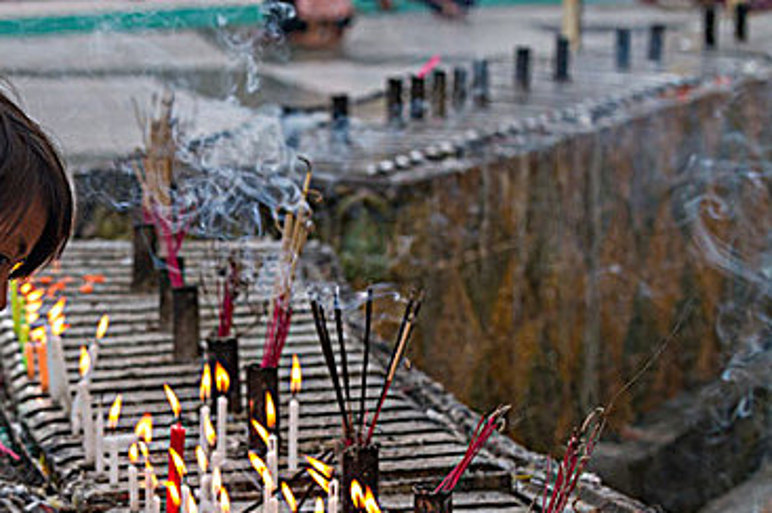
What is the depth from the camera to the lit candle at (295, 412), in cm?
367.9
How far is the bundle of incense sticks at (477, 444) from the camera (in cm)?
315.0
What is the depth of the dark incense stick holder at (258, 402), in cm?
380.3
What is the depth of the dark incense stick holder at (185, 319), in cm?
452.7
